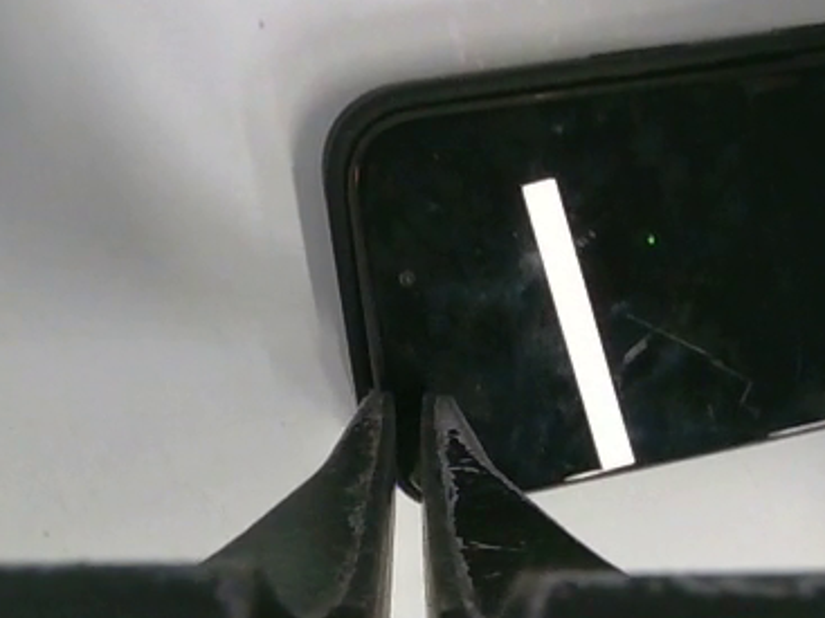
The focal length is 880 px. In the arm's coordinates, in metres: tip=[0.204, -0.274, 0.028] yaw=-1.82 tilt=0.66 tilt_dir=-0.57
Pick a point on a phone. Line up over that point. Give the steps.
Phone: pixel (662, 255)
Where the gripper would land: (392, 392)
Gap right in the image ≈ 0.051 m
Gap up in the image ≈ 0.022 m
Image right, in the arm's axes = (cos(yaw), sin(yaw)) = (cos(-1.82), sin(-1.82)) = (-0.247, -0.969)
Image up, in the arm's axes = (-sin(yaw), cos(yaw)) = (0.969, -0.247)
Move = gap right × image right + gap up × image up = 0.051 × (-0.247, -0.969) + 0.022 × (0.969, -0.247) = (0.009, -0.055) m
Target = tip + move = (0.204, -0.274) + (0.009, -0.055) = (0.213, -0.329) m
Length of the move = √(0.009² + (-0.055)²) = 0.056 m
Lined up to begin with (within 0.02 m)? 0.056 ≥ 0.02, so no
